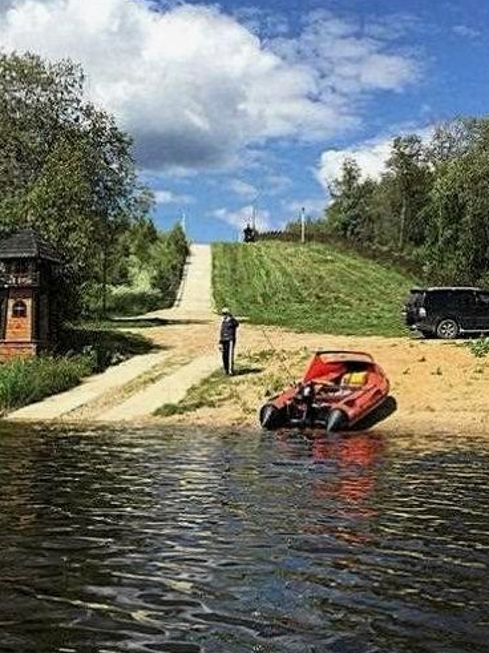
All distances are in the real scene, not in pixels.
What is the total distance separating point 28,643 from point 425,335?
27083mm

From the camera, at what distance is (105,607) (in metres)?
7.37

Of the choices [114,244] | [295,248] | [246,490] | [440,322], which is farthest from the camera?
[295,248]

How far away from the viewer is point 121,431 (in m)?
20.9

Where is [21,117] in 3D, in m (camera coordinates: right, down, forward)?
(-11.42, -10.72, 45.00)

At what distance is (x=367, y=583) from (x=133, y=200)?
134ft

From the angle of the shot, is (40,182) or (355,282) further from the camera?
(355,282)

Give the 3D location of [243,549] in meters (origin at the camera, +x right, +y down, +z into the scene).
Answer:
(-0.01, 2.38, 9.30)

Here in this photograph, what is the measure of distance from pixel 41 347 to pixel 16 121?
63.6 ft

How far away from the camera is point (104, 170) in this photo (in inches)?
1809

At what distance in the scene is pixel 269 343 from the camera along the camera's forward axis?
106ft

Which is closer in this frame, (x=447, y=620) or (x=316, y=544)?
(x=447, y=620)

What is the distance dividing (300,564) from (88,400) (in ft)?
57.8

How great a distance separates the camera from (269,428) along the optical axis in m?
21.3

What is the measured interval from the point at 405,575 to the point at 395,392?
1599cm

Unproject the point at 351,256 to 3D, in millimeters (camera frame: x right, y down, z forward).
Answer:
(9166, -6031, 74266)

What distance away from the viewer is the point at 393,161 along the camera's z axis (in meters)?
72.7

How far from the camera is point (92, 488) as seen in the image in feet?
42.8

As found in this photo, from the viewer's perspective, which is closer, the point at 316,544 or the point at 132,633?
the point at 132,633

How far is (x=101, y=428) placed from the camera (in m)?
21.5

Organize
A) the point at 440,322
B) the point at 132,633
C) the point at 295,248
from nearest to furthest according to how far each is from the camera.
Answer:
1. the point at 132,633
2. the point at 440,322
3. the point at 295,248

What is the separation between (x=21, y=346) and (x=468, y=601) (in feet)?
78.2

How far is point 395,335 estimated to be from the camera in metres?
33.6
